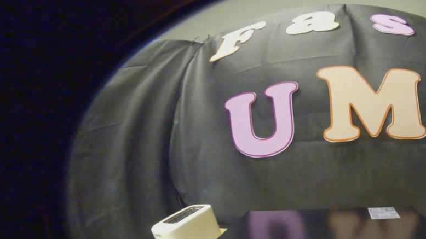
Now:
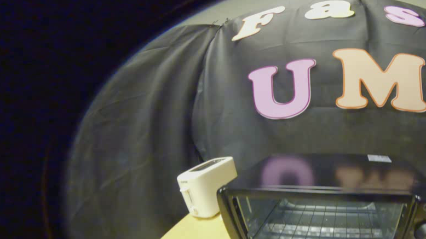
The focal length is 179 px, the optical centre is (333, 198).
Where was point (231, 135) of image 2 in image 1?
[211, 176]
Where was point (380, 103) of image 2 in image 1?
[374, 132]
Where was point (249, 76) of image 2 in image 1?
[226, 105]
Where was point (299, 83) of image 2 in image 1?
[281, 113]
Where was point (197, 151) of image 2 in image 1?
[176, 192]
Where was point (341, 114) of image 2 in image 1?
[330, 148]
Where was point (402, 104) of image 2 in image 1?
[399, 131]
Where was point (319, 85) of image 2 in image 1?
[303, 113]
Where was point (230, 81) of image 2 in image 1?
[208, 111]
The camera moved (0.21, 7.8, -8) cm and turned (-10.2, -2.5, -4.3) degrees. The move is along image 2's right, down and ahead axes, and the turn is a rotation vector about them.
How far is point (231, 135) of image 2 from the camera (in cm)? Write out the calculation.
In image 1: (211, 176)
Lens distortion: too large to triangulate
Depth ≈ 66.6 cm
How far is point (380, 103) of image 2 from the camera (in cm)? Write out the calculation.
In image 1: (374, 132)
Lens distortion: too large to triangulate
Depth ≈ 55.1 cm
